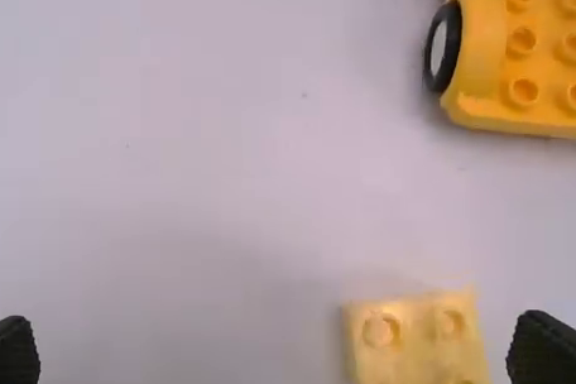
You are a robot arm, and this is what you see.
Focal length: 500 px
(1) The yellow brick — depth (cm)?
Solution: 11.9cm.
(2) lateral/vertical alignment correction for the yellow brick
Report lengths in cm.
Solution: Right 3.6cm; down 2.5cm.
